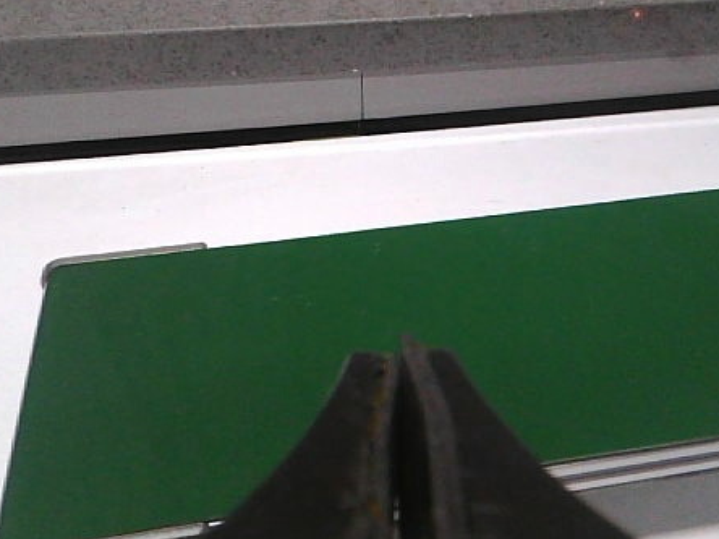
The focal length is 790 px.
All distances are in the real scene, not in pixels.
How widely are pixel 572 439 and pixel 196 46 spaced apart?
358 mm

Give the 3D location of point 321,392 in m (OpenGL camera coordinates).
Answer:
(-0.016, -0.053, -0.348)

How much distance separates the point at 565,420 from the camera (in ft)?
1.093

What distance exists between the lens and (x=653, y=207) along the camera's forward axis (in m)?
0.427

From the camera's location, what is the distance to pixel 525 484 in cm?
8.0

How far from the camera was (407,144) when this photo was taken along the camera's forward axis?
589 mm

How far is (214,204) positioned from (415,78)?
17.2 centimetres

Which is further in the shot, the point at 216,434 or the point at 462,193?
the point at 462,193

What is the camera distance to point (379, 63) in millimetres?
555

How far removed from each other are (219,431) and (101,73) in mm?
307

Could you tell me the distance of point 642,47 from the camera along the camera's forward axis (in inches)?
22.25

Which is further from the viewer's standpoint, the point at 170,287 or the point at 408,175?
the point at 408,175

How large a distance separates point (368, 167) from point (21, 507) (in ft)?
1.091

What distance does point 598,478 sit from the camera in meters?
0.327

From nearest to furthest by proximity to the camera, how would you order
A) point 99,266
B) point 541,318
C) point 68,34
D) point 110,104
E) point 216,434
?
point 216,434
point 541,318
point 99,266
point 68,34
point 110,104

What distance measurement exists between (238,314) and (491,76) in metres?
0.303

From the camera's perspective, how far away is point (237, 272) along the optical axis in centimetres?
39.9

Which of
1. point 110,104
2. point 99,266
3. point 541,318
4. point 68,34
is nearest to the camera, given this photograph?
point 541,318

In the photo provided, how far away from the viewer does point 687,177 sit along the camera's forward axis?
553 millimetres

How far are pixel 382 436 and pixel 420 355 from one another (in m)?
0.022

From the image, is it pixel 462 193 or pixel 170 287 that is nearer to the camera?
pixel 170 287

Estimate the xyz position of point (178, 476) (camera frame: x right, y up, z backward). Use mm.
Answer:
(-70, -80, -320)

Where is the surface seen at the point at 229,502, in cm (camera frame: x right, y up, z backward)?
(-4.9, -8.8, -31.1)
